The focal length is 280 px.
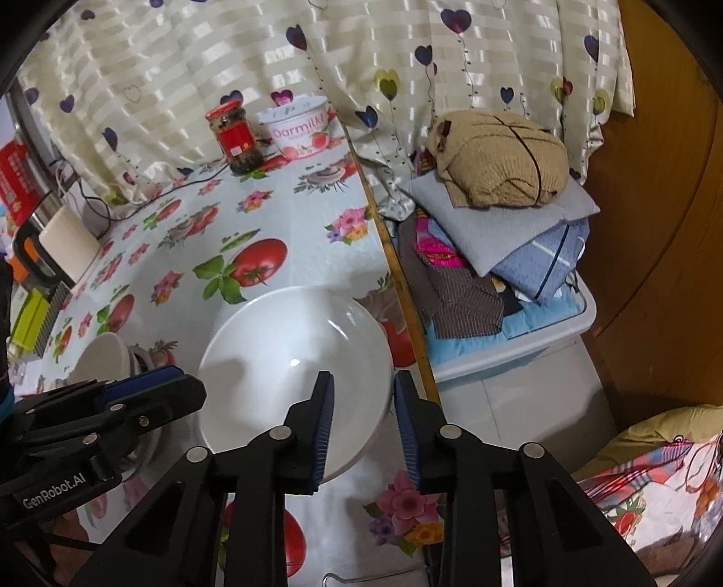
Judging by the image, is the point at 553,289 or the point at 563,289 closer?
the point at 553,289

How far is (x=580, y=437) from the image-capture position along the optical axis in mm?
626

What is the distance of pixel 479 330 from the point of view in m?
0.49

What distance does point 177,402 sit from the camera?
10.7cm

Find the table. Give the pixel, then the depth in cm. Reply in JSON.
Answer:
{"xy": [271, 217], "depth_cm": 31.5}

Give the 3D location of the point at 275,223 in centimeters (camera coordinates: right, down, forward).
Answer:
(-10.0, -9.8, 30.6)

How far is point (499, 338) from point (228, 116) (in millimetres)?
624

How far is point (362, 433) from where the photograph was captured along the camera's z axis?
115mm

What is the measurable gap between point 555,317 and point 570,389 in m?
0.46

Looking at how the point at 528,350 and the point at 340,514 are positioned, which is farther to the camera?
the point at 528,350

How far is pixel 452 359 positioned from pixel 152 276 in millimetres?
527

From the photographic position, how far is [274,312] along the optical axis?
166mm

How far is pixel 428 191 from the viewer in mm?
523

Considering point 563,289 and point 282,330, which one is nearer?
point 282,330

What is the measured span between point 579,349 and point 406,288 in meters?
0.97

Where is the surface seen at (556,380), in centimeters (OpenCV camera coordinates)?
(66.4, 24.9, 74.7)

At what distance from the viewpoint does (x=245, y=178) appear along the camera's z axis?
1.354 feet

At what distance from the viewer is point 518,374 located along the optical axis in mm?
795
